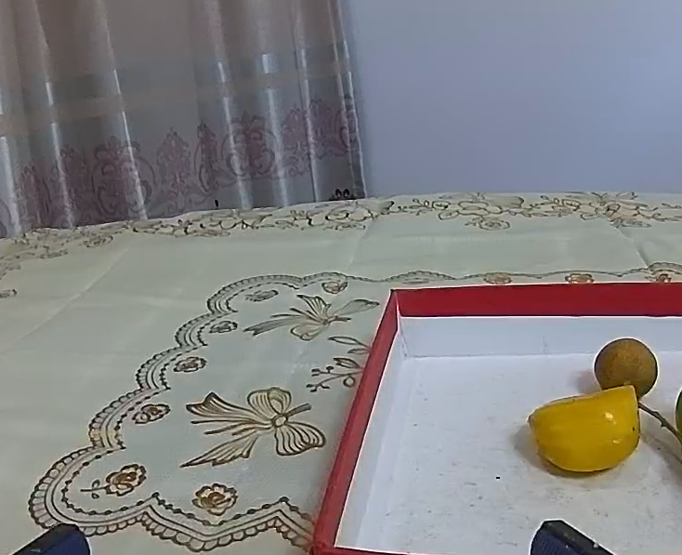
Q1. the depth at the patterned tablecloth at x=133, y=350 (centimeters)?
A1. It's about 39.4 centimeters away.

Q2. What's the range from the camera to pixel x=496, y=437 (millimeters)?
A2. Its depth is about 265 millimeters.

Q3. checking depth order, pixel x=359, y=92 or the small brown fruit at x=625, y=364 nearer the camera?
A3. I'd say the small brown fruit at x=625, y=364.

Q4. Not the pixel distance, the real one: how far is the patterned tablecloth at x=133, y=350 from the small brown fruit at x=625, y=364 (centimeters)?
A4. Close to 27.0 centimeters.

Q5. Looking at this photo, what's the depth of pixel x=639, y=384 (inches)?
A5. Pixel x=639, y=384 sits about 10.5 inches away.

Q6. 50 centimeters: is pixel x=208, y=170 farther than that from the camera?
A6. Yes

